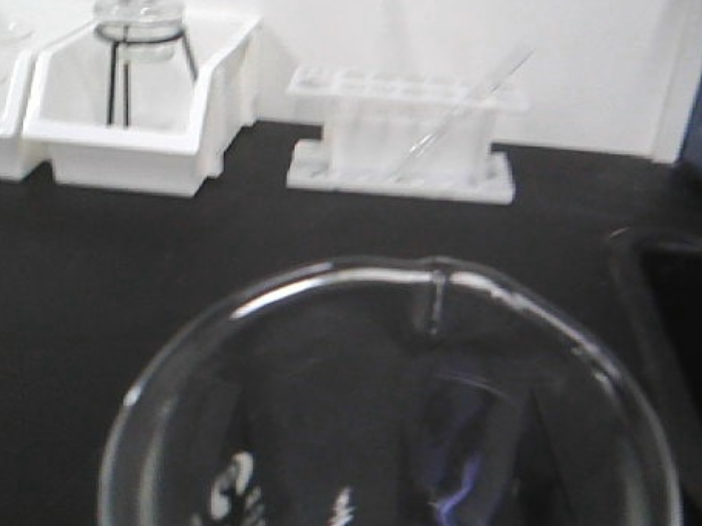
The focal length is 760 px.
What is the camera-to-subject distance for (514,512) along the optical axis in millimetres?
124

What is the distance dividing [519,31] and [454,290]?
0.725 m

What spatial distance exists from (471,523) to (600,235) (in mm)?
593

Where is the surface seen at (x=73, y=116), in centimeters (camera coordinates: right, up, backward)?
(-25.7, 13.7, -72.2)

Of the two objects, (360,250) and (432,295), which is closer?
(432,295)

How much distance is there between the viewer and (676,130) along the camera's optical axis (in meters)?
0.813

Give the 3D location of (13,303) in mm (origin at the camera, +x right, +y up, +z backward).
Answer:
(-238, -28, -558)

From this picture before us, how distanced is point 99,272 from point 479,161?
1.171 ft

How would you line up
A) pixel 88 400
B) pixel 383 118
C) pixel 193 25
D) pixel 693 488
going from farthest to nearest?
1. pixel 193 25
2. pixel 383 118
3. pixel 88 400
4. pixel 693 488

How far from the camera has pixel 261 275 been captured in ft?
1.971

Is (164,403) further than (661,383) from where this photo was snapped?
No

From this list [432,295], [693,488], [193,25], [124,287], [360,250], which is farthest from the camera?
[193,25]

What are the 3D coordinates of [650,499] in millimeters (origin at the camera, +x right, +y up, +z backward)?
(39, -30, -99)

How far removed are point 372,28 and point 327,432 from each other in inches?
28.83

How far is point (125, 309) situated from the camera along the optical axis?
21.96 inches

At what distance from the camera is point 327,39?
0.821 meters

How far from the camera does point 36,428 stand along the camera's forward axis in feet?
1.500

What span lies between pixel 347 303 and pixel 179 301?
0.456 metres

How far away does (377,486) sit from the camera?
0.133m

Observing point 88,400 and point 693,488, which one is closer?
point 693,488

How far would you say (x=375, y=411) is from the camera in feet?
0.432

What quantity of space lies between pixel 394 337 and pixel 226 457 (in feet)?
0.109

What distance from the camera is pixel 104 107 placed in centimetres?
75.6
